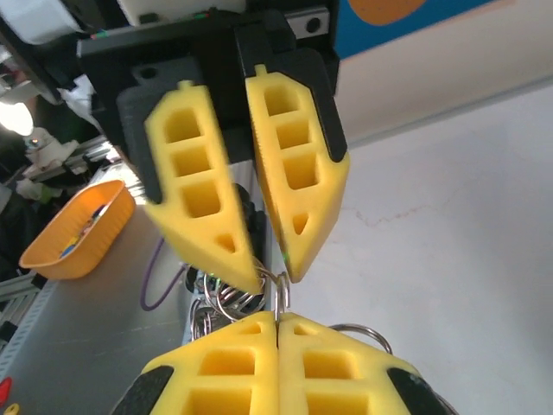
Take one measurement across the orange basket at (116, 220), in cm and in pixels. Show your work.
Actual size ~ 23.1 cm
Edge pixels: (44, 276), (124, 185)
Apparent size = sqrt((124 - 44)**2 + (276 - 185)**2) = 121 px
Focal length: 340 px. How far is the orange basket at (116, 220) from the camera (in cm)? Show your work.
Distance = focal length * actual size / apparent size = 340 * 23.1 / 121 = 64.9 cm
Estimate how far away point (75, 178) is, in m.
1.213
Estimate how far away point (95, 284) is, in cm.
62.6
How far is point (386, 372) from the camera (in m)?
0.062
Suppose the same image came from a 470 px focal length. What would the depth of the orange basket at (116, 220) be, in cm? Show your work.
Distance = focal length * actual size / apparent size = 470 * 23.1 / 121 = 89.7 cm
